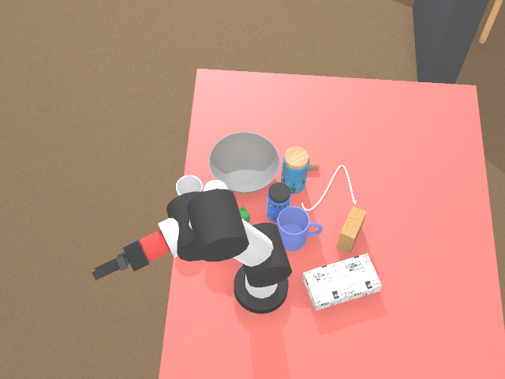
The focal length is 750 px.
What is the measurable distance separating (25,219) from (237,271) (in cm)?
125.1

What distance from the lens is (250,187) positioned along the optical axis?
2.033m

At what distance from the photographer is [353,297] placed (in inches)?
73.53

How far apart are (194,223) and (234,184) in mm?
542

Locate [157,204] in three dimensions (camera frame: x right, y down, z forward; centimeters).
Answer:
(-36.5, 5.6, 286.6)

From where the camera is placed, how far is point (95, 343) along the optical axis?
258.3 cm

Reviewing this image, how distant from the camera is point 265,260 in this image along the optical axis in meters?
1.658

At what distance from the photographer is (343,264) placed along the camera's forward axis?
6.201 ft

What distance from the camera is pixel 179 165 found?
2.957m

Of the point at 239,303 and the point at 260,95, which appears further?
the point at 260,95

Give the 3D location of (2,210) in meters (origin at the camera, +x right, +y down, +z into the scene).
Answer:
(-0.948, 0.079, 2.837)

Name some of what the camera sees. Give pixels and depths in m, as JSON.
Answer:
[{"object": "mug", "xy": [295, 224], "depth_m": 1.982}, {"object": "box", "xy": [342, 281], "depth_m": 1.866}]

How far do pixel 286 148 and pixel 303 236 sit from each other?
0.318m

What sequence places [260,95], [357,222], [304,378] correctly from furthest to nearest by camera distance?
1. [260,95]
2. [357,222]
3. [304,378]

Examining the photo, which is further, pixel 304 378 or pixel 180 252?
pixel 304 378

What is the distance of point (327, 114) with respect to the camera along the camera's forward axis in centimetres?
217.2

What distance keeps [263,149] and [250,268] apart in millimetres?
490

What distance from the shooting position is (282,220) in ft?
6.402
